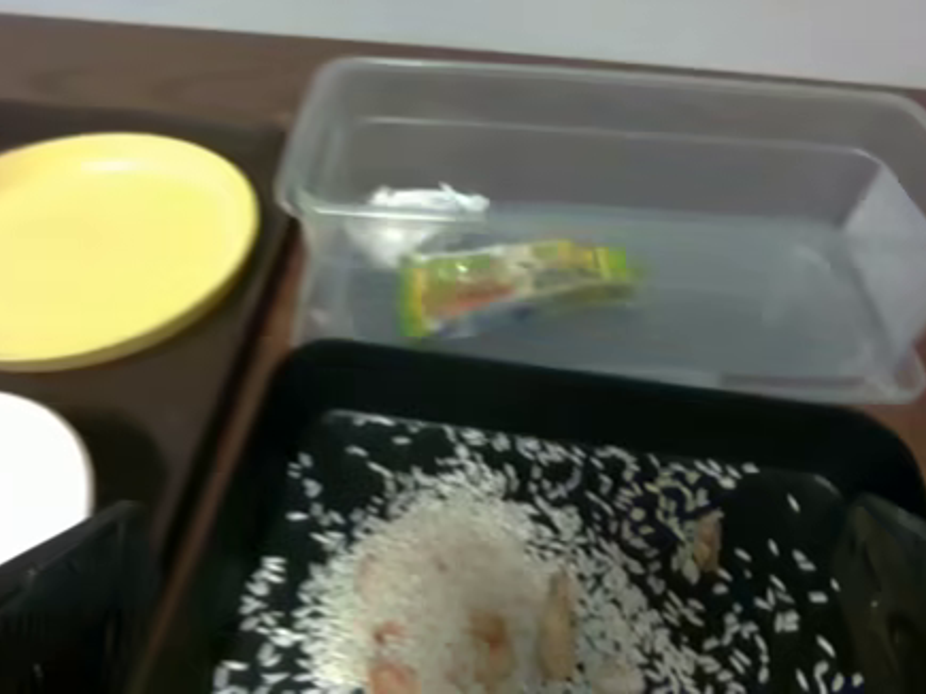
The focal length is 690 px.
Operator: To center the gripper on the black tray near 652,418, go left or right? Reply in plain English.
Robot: The black tray near 652,418? right.
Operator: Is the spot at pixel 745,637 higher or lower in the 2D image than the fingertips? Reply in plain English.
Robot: In the 2D image, the spot at pixel 745,637 appears lower than the fingertips.
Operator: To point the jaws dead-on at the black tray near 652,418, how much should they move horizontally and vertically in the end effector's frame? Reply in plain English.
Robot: Move 73 mm to the right and 99 mm down.
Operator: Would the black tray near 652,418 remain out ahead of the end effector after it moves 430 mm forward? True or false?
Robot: false
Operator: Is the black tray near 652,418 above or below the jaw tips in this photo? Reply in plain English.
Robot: The black tray near 652,418 appears above the jaw tips in the photo.
